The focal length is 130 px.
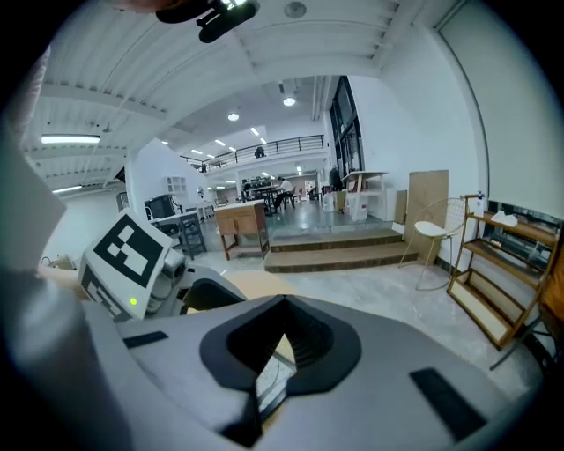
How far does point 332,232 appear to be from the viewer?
1.904m

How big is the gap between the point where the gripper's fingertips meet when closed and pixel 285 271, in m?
1.353

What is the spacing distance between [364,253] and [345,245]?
0.253 metres

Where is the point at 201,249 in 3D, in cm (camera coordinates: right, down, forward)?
(-163.4, 41.7, 234.2)

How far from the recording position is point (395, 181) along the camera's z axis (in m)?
1.663

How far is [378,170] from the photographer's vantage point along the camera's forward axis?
82.59 inches

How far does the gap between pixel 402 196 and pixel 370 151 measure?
1355 millimetres

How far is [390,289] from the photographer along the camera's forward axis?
2.928 ft

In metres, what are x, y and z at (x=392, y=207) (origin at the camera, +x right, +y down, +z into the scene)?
(1.649, -0.323, 1.702)

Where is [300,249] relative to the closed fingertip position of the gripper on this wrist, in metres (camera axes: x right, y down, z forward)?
(0.212, 0.219, 1.569)

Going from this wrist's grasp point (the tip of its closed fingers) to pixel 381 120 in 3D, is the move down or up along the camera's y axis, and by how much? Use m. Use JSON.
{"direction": "up", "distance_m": 1.901}

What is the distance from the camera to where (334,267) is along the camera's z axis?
51.65 inches

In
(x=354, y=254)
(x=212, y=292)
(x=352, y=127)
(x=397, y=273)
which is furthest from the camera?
(x=352, y=127)

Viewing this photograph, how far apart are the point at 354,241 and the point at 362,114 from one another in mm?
2829

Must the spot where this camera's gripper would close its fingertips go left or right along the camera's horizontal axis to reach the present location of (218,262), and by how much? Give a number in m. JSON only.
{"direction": "left", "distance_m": 0.964}

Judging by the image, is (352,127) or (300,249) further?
(352,127)

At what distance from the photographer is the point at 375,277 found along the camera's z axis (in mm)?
1074

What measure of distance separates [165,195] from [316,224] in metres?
3.657

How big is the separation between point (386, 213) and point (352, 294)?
150.7 cm

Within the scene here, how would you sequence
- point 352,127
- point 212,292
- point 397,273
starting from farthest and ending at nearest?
1. point 352,127
2. point 397,273
3. point 212,292

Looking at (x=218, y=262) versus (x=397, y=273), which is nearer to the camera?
(x=397, y=273)

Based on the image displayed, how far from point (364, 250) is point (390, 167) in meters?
1.502

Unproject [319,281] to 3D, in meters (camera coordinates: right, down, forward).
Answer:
(0.328, 0.503, 1.193)

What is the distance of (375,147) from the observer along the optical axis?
2.008m

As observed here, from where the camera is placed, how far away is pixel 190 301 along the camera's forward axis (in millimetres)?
138

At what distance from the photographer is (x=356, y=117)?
9.426 ft
